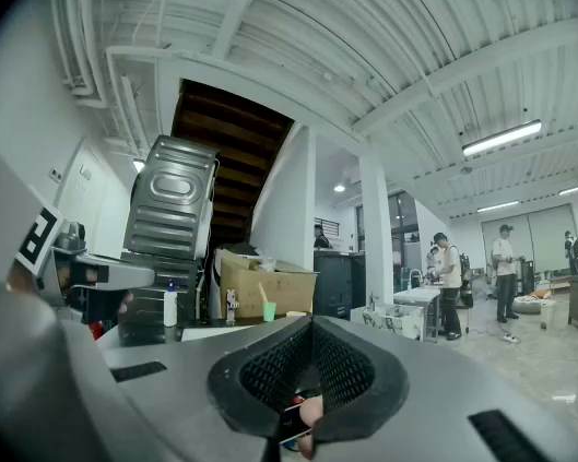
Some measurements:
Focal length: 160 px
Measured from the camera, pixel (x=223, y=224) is 2.7 m away.
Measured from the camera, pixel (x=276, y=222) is 2.0 m away.
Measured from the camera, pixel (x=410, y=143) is 1.9 m away.
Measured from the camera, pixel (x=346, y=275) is 1.7 m away.
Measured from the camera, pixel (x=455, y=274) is 1.7 m away.
